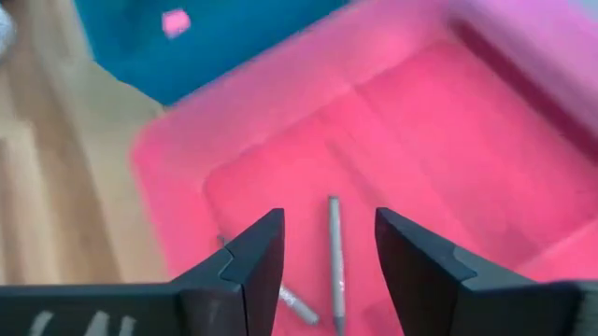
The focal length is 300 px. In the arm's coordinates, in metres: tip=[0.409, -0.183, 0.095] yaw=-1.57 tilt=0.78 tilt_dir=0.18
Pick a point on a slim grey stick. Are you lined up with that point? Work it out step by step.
Slim grey stick: at (337, 265)
Going straight down, the gripper lands at: (347, 255)
Gap right in the picture ≈ -0.007 m
Gap up in the picture ≈ -0.006 m
Picture right, in the arm's axes = (cos(yaw), sin(yaw)) = (cos(-1.57), sin(-1.57)) = (0.001, -1.000)
Picture up, in the arm's axes = (-sin(yaw), cos(yaw)) = (1.000, 0.001)
Move = gap right · picture right + gap up · picture up = -0.007 · (0.001, -1.000) + (-0.006) · (1.000, 0.001) = (-0.006, 0.007) m
Goal = tip + move = (0.409, -0.183) + (-0.006, 0.007) = (0.403, -0.176) m
Distance to move = √((-0.006)² + 0.007²) = 0.009 m
Lined up (within 0.02 m)? 0.009 < 0.02, so yes
